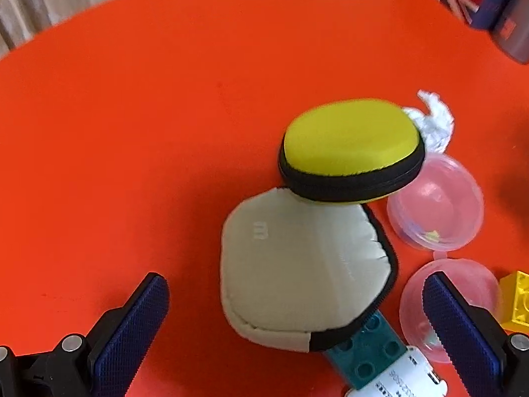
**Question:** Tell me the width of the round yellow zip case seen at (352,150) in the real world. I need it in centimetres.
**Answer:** about 7.3 centimetres

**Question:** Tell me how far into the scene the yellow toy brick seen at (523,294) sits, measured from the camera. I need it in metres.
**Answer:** about 0.136 metres

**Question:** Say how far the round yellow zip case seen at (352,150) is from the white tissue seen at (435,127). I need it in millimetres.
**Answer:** about 69 millimetres

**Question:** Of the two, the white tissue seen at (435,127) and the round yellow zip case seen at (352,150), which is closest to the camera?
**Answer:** the round yellow zip case

